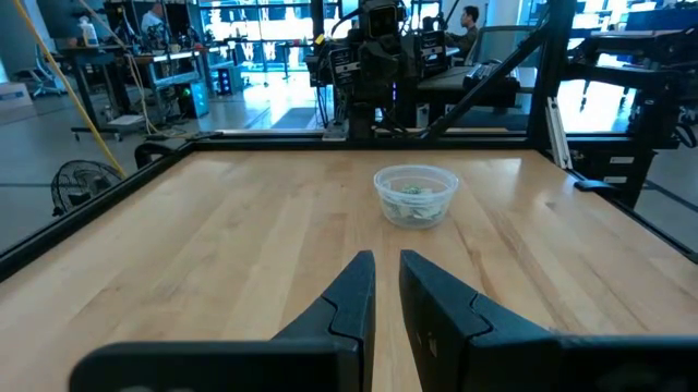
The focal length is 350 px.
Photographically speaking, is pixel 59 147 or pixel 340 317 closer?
pixel 340 317

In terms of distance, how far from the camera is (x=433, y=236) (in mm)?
425

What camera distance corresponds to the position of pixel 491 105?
3.403ft

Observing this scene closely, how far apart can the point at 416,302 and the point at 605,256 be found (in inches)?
15.67

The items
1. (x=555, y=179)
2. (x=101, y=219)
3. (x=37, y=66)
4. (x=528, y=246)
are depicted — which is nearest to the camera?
(x=528, y=246)

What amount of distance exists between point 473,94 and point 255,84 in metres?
4.09

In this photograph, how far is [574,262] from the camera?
373 millimetres

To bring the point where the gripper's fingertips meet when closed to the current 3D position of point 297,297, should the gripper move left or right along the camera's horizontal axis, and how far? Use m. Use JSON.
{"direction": "left", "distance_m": 0.061}

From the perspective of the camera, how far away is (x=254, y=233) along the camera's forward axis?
439 millimetres

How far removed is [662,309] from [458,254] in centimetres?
17.8

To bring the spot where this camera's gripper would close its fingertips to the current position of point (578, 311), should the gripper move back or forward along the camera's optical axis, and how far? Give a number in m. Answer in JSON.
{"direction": "forward", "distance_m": 0.194}

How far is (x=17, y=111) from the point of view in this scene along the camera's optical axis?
152.51 inches

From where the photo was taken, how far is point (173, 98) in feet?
12.93

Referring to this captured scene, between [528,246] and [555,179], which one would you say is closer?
[528,246]

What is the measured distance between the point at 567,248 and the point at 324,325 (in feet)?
1.38

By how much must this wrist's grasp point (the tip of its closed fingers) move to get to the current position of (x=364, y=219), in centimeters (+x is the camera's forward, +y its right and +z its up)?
(35.8, 0.7, -0.7)

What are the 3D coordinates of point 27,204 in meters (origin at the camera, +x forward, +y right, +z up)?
(2.236, -2.074, -0.028)

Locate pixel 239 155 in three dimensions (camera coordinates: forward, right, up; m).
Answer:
(0.725, -0.231, 0.092)

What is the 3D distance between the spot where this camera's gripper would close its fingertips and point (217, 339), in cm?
23.4

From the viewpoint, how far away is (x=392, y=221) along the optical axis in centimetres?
45.5

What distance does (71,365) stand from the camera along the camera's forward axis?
0.27m

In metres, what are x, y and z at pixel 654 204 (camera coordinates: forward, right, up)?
(2.288, 1.986, -0.029)

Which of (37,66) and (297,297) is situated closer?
(297,297)

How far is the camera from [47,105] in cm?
419.5

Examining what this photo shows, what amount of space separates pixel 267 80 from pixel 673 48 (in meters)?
4.13

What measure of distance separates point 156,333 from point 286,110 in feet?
12.18

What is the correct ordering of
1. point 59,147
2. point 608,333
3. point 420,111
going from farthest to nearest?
point 59,147 → point 420,111 → point 608,333
